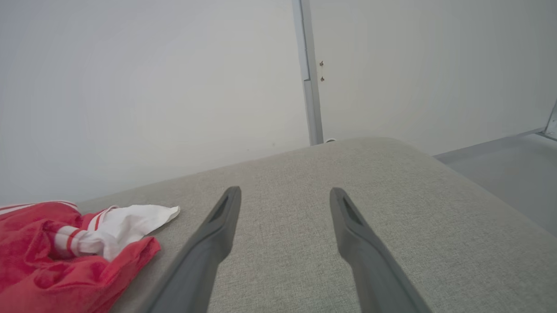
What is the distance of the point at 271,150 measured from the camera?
60.7 centimetres

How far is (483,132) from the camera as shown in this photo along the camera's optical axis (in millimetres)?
803

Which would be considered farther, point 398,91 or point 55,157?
point 398,91

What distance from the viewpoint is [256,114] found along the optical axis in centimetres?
56.2

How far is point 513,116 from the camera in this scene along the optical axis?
809mm

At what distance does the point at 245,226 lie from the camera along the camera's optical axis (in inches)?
10.51

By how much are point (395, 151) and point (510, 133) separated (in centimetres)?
85.7

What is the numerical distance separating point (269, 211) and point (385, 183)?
0.527 ft

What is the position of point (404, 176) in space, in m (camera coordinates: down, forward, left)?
(0.028, 0.311, -0.176)

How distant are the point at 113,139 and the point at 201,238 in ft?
1.858

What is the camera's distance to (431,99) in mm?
692

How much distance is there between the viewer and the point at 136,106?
49.7 centimetres

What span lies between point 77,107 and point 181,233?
16.47 inches

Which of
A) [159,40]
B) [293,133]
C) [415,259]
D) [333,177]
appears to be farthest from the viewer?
[293,133]

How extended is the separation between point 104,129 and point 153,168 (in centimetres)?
13.6

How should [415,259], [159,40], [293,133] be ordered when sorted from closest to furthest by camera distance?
[415,259] < [159,40] < [293,133]

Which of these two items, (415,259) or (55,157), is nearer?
(415,259)

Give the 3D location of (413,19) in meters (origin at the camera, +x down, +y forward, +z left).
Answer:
(-0.368, 0.581, -0.362)

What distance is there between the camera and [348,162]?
0.359 m

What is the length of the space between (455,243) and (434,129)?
0.664 metres

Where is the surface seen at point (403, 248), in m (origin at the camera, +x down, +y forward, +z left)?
(0.089, 0.214, -0.120)

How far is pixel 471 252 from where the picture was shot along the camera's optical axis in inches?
7.90
